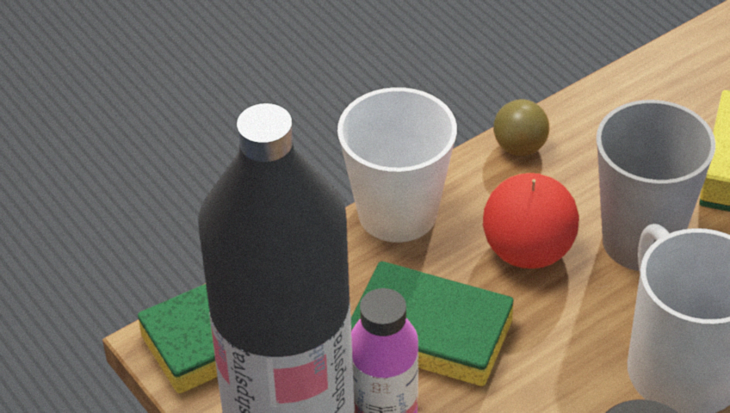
Using depth, how far is the surface at (375, 58) from the surface at (278, 364)? A rough figure will do. Don't use digits. -> One hundred fifty-one centimetres
Of the cup located at (397, 143) and the mug located at (672, 340), which is a longer way from the camera? -> The cup
I'd like the distance from the camera to the bottle located at (277, 277). A rough figure will do. Don't use digits. -> One hundred two centimetres
What's the camera's distance to the ball located at (521, 127)? A rough figure will do. Don't use digits. -> One hundred thirty-eight centimetres
Guess how far the surface at (471, 382) is from the lens. A rough figure will do. Don't use digits. -> One hundred twenty-five centimetres
Depth reading at the surface at (439, 207)? A rough figure will do. Don't use digits. -> One hundred thirty-seven centimetres
Is the surface at (455, 342) less than 200 centimetres out from the lens? -> Yes
